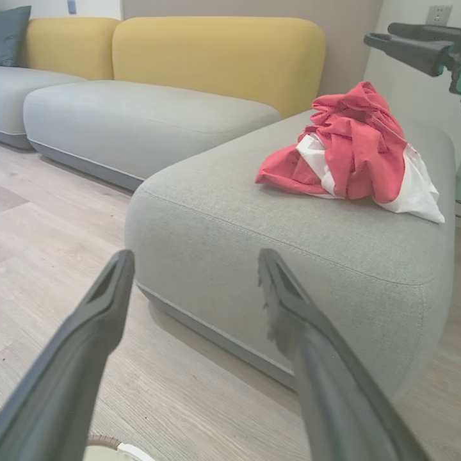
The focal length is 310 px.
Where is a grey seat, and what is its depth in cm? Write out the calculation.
Pixel: (245, 230)
Edges: (125, 231), (454, 264)
Span in pixels = sqrt((454 - 125)^2 + (264 - 231)^2) = 331 px
Physical span ≈ 59.3 cm
Distance from the camera = focal length * physical span / span in pixels = 310 * 59.3 / 331 = 55.5 cm
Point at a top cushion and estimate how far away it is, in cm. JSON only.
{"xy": [216, 192], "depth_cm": 57.2}
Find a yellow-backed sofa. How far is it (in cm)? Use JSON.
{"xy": [214, 58], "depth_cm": 147.6}
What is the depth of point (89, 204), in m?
1.263
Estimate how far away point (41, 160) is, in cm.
164.2
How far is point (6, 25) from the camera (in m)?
2.205
